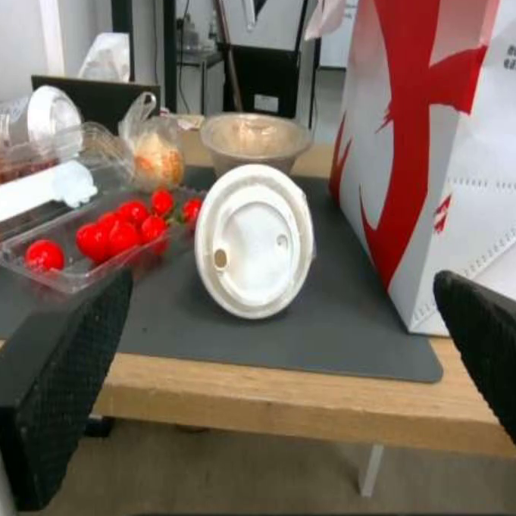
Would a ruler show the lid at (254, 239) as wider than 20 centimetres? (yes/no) no
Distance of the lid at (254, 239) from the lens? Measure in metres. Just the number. 0.290
